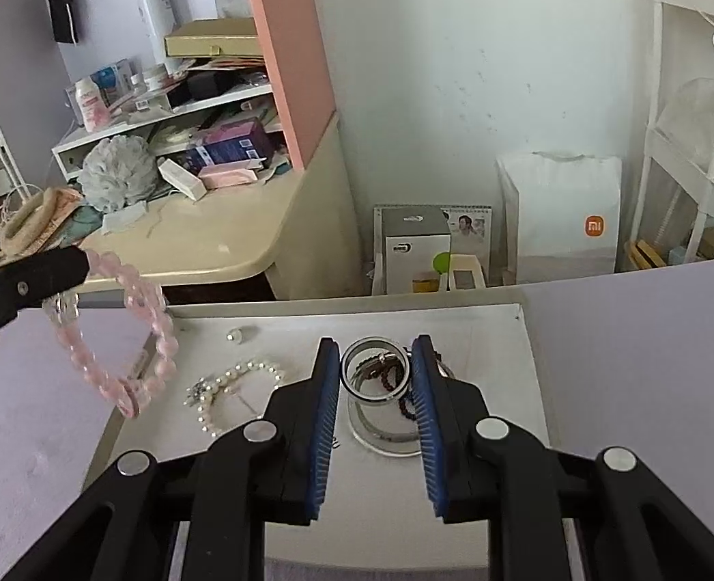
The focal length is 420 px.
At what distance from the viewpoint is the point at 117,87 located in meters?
0.656

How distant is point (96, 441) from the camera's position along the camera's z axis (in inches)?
11.03

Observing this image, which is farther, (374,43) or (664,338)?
(374,43)

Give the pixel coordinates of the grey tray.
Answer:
(445,512)

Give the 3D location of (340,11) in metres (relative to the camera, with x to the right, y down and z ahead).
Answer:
(-0.033, -0.469, 0.600)

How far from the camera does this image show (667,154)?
21.35 inches

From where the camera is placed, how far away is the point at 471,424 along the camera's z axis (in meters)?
0.082

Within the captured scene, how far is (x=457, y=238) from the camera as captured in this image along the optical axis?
867mm

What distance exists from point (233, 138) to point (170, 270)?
203 millimetres

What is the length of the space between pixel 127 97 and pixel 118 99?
2.9 centimetres

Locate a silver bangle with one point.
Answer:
[377, 372]

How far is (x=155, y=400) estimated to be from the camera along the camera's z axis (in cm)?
30.0

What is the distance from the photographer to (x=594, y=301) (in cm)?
29.5

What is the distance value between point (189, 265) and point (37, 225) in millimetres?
395

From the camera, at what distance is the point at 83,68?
2.224 feet

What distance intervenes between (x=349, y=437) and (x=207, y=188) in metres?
0.443

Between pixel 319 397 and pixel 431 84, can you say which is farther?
pixel 431 84

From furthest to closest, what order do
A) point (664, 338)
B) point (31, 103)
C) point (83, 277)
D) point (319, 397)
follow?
point (31, 103), point (664, 338), point (83, 277), point (319, 397)

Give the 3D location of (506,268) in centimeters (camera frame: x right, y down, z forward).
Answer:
(32.8, -4.3, 88.1)

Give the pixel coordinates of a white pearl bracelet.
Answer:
[223, 385]
